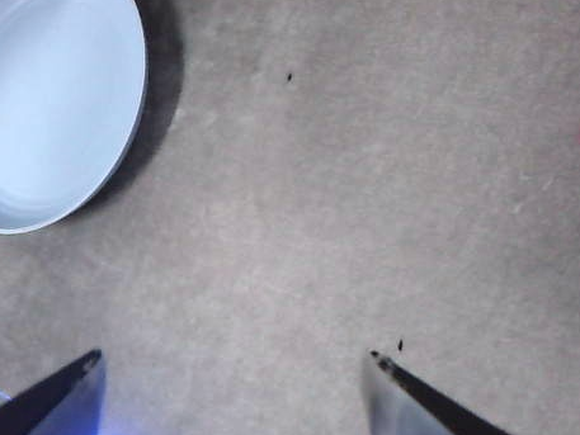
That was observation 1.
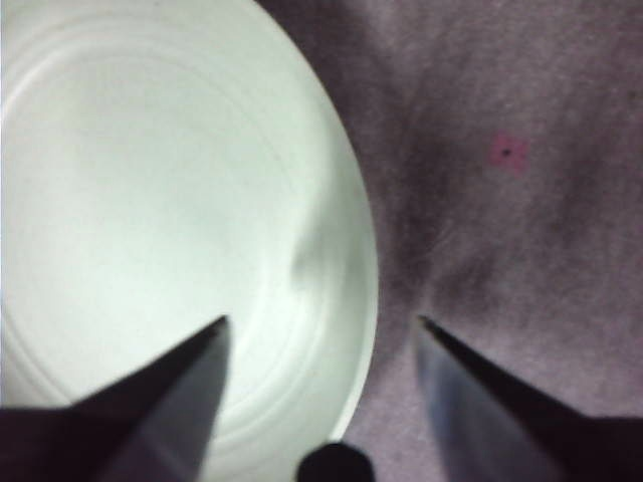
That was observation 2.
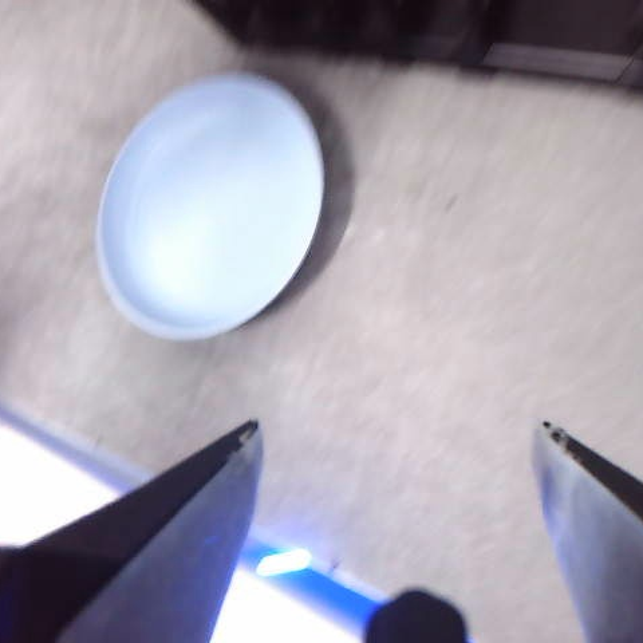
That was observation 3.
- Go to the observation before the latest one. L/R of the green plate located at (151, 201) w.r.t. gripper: Left.
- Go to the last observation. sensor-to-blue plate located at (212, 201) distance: 18.4 inches.
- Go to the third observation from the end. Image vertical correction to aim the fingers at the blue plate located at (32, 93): Up.
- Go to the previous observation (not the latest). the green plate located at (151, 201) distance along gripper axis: 2.4 inches.
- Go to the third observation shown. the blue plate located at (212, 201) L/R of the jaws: Left.
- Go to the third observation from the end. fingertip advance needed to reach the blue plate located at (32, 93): 12.8 inches.
